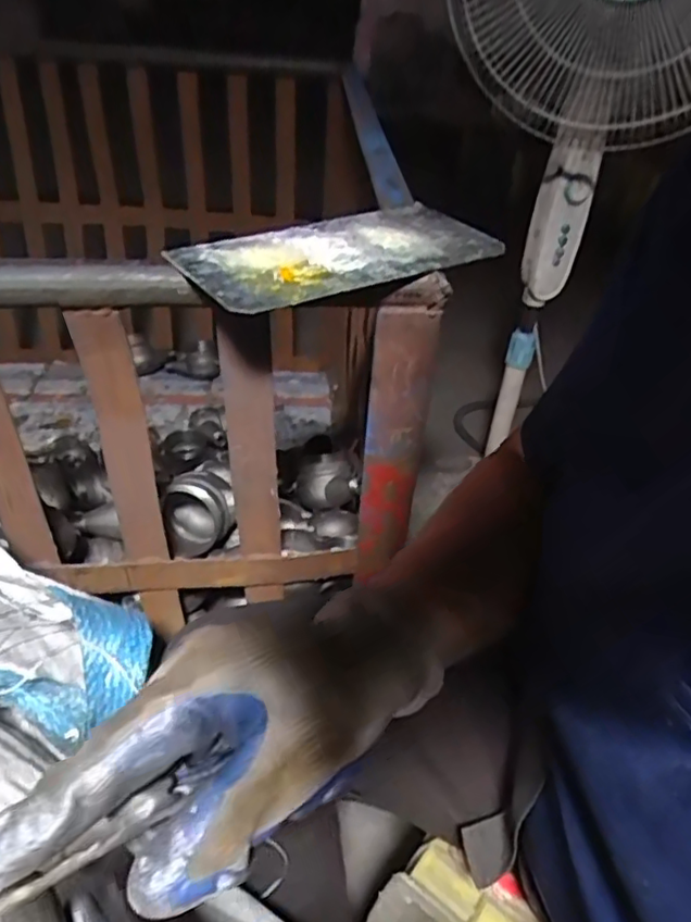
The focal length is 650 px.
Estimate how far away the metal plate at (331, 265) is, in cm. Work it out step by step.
Edges: (195, 287), (485, 233)
Physical size ≈ 21.7 cm
Size in the image = √((485 - 195)² + (287 - 233)²) = 295 px
Distance from the camera = focal length · physical size / size in the image = 650 · 21.7 / 295 = 47.8 cm
